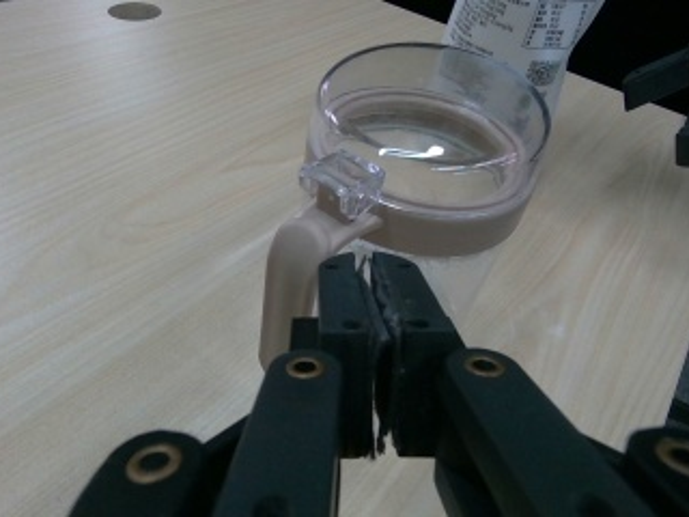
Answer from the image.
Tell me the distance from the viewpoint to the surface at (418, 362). Around 0.08 m.
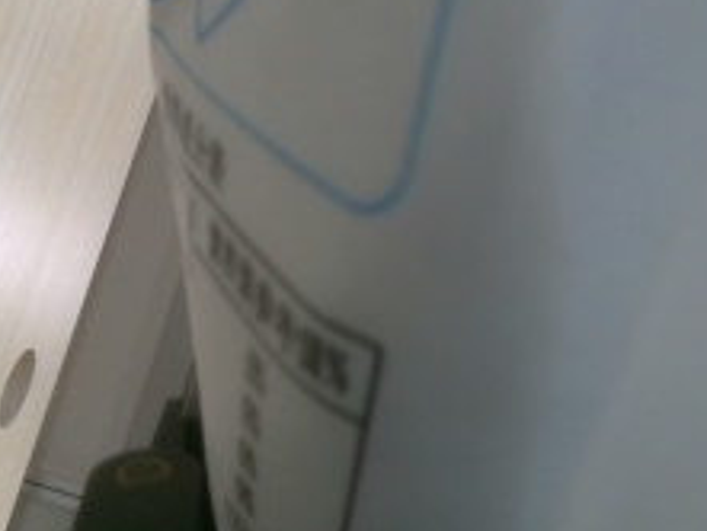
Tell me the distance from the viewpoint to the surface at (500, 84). Around 0.05 m.
